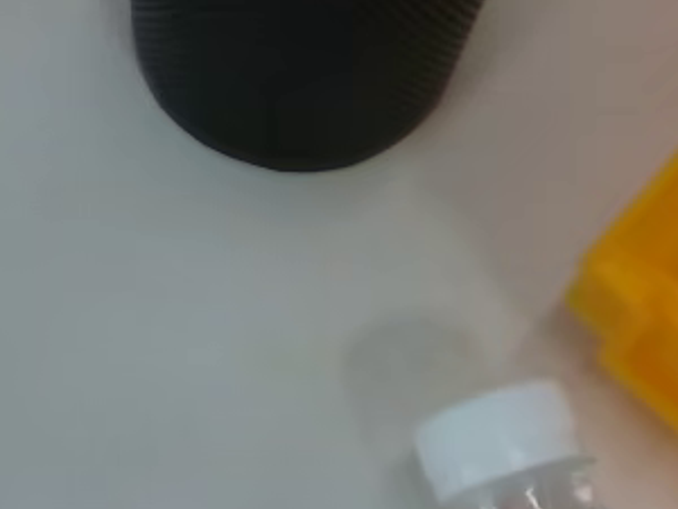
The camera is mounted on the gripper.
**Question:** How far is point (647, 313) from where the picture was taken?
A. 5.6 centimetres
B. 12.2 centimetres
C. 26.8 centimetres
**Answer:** C

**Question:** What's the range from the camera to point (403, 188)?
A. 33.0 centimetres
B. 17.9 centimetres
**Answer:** A

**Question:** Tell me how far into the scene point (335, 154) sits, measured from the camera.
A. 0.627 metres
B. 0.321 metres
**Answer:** B

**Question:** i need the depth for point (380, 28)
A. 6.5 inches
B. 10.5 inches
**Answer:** B

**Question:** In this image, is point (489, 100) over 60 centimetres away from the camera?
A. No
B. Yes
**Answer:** A

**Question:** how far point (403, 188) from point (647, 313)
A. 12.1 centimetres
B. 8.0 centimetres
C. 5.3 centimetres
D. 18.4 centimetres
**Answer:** B

